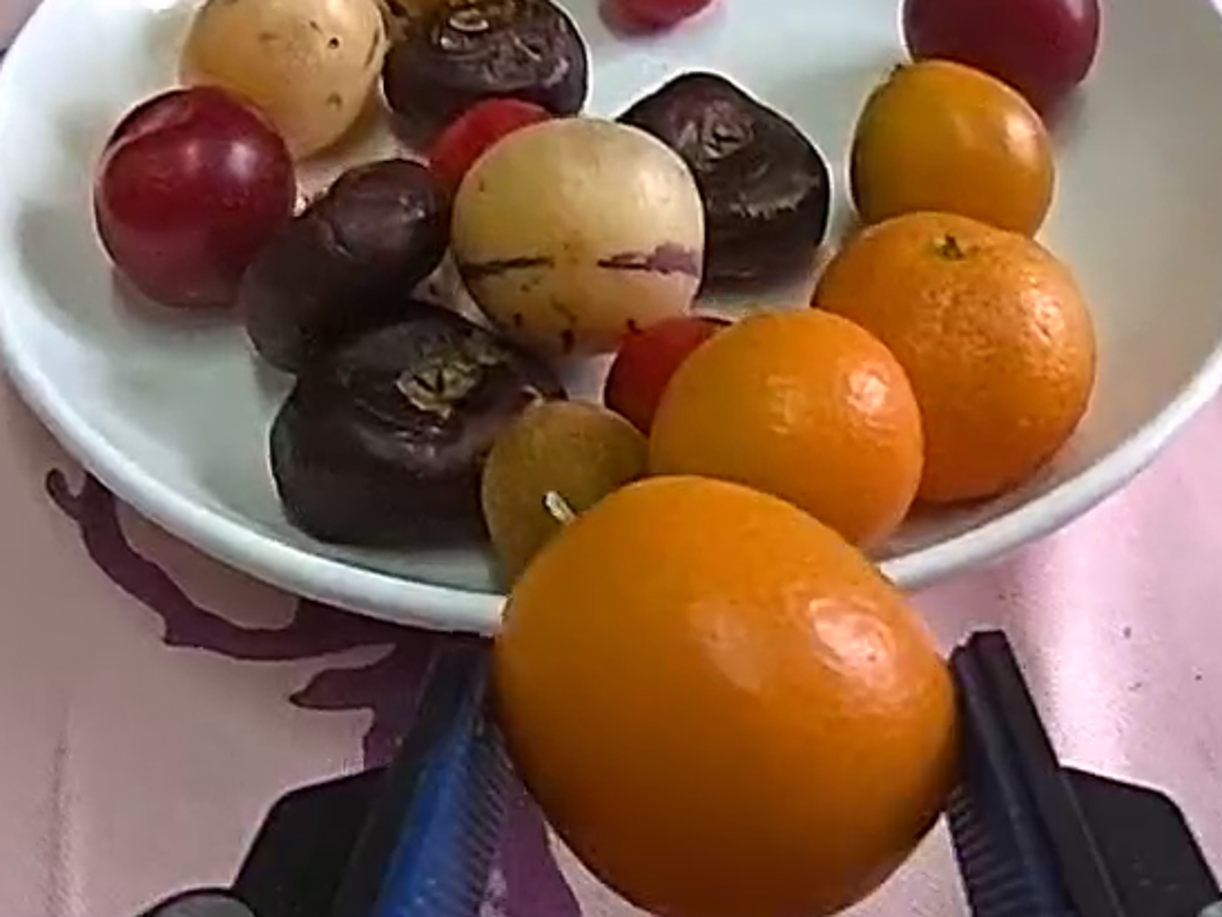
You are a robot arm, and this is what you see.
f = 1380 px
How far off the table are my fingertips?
approximately 7.3 centimetres

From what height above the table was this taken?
approximately 19.5 centimetres

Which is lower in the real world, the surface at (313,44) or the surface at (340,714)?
the surface at (340,714)

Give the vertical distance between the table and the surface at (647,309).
approximately 3.1 centimetres

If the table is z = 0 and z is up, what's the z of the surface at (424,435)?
approximately 3.1 centimetres

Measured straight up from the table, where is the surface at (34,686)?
approximately 0.0 centimetres

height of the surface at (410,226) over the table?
approximately 3.9 centimetres

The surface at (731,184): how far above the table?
approximately 2.6 centimetres

